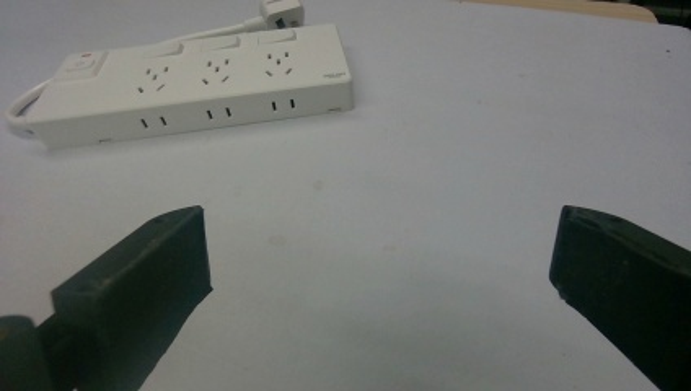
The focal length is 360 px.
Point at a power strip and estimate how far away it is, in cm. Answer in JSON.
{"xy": [196, 83], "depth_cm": 24.0}
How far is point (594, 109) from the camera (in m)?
0.244
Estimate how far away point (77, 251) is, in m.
0.186
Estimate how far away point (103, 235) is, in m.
0.193
